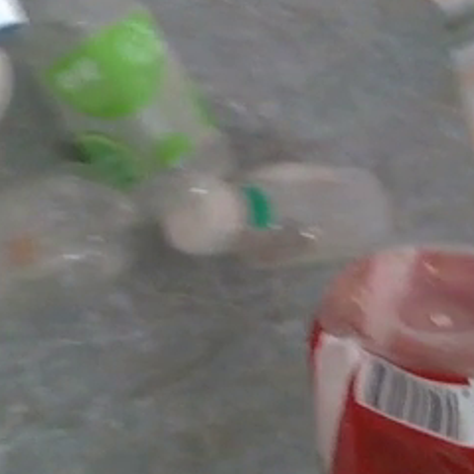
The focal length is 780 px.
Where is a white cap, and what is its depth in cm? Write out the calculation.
Position in the image: (204, 220)
Endpoints: (187, 253), (223, 182)
Apparent span = sqrt((223 - 187)^2 + (253 - 182)^2) = 80 px
Actual span ≈ 4.2 cm
Distance = focal length * actual span / apparent span = 780 * 4.2 / 80 = 41.0 cm
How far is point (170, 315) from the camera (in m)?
0.425
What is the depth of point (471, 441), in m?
0.203
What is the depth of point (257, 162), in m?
0.523
